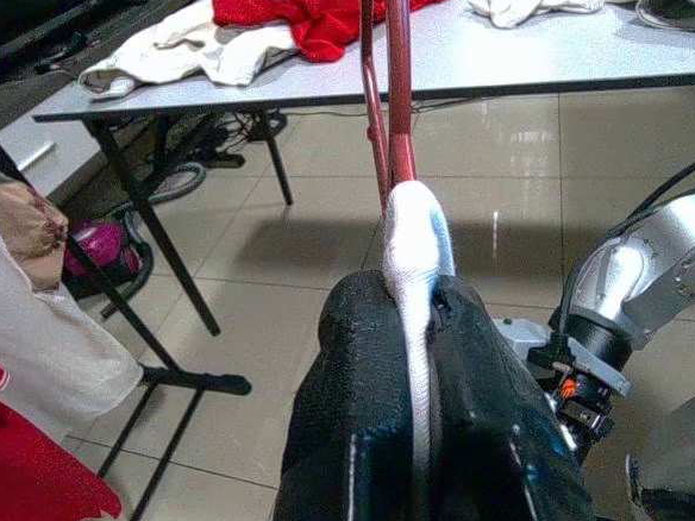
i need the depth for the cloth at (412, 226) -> Close to 84 millimetres.
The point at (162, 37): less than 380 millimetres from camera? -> no
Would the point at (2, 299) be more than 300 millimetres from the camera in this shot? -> yes
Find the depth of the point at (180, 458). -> The point at (180, 458) sits about 1093 millimetres away.
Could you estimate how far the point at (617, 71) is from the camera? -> Somewhere near 585 millimetres.
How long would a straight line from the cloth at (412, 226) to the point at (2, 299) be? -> Straight line: 862 millimetres.
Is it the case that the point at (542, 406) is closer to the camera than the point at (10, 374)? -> yes
